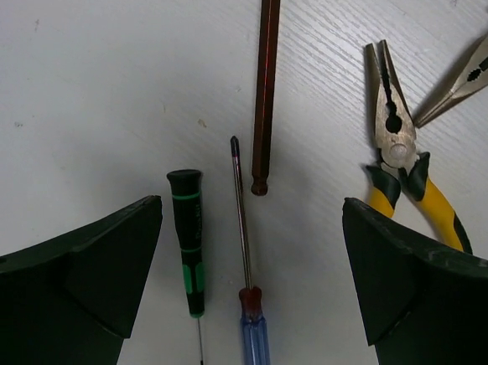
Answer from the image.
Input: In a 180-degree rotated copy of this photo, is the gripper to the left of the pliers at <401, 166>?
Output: no
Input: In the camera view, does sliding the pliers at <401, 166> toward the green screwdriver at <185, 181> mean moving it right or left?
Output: left
